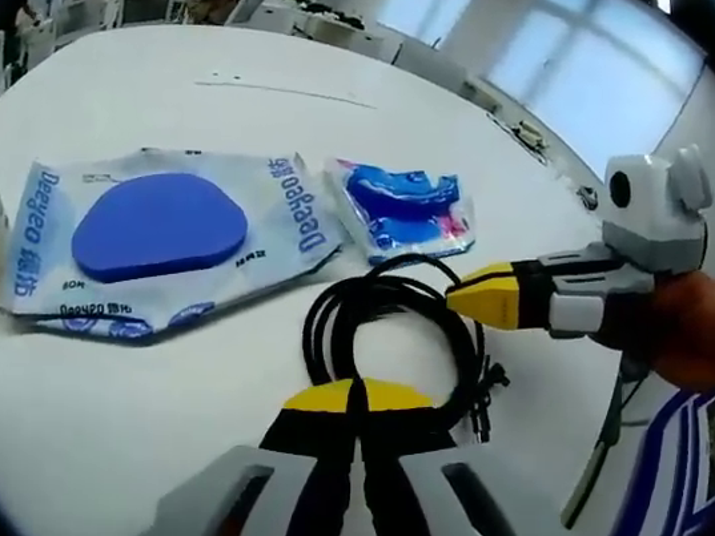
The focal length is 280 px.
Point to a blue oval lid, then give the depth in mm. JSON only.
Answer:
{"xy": [164, 226], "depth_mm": 125}

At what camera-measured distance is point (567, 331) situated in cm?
11.8

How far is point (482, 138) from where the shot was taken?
0.629 meters

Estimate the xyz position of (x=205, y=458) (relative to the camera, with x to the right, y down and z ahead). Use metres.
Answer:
(-0.062, 0.079, 0.084)

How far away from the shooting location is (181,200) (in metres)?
0.139

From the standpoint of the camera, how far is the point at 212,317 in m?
0.123

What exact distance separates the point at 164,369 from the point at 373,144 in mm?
301

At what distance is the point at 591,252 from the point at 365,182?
0.166 metres

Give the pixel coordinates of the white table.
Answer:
(124, 379)

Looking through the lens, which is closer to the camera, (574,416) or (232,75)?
(574,416)

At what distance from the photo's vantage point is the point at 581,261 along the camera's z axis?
0.137 meters

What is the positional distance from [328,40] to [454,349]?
11.111 feet

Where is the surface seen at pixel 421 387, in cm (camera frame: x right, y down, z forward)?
(3.6, 6.8, 14.7)

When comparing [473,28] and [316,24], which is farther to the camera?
[316,24]

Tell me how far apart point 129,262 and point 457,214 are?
0.264m

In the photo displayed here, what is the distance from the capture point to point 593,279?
115 mm

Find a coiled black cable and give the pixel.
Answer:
(384, 326)

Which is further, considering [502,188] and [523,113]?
[523,113]

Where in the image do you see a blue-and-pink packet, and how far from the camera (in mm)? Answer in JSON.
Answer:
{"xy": [397, 206], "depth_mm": 207}

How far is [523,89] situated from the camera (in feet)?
5.899

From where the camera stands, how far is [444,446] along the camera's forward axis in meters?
0.064
